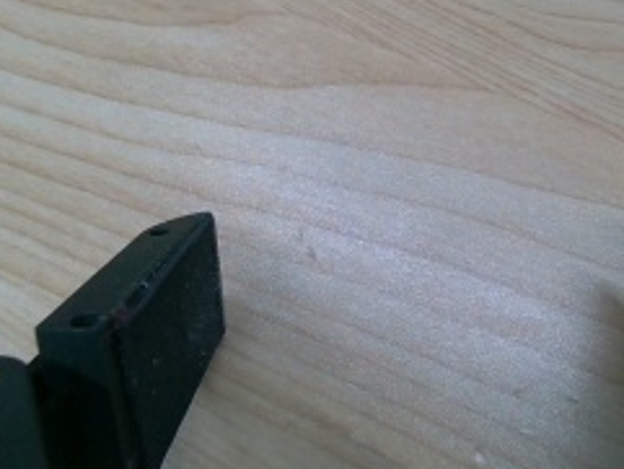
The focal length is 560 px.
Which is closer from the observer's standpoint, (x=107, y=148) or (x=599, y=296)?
(x=599, y=296)

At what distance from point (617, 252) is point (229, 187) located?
0.259ft

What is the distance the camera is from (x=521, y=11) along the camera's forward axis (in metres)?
0.133

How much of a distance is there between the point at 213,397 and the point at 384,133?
0.063 m

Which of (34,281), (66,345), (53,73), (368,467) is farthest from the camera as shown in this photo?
(53,73)

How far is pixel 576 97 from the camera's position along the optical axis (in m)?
0.120

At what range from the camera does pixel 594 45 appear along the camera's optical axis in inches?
4.97

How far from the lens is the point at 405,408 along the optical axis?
0.313 ft

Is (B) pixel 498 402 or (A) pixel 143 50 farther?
(A) pixel 143 50

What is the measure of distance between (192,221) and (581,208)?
0.075 metres

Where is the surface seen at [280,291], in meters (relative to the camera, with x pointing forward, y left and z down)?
(0.108, 0.005, 0.011)

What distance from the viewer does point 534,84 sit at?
123mm

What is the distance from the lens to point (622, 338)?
96 mm

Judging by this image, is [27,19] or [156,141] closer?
[156,141]

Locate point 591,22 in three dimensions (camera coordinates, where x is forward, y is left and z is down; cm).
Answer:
(13.0, -6.9, -5.2)

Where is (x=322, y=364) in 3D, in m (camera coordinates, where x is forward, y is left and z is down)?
(0.101, -0.002, 0.023)

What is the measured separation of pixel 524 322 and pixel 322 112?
0.062m

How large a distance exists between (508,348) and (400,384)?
0.068 feet

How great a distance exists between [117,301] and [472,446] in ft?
0.199

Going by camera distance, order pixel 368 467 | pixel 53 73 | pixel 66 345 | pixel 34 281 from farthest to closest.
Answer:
pixel 53 73, pixel 34 281, pixel 368 467, pixel 66 345

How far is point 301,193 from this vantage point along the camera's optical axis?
0.383ft

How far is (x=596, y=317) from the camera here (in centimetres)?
9.8

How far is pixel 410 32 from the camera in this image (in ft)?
0.440
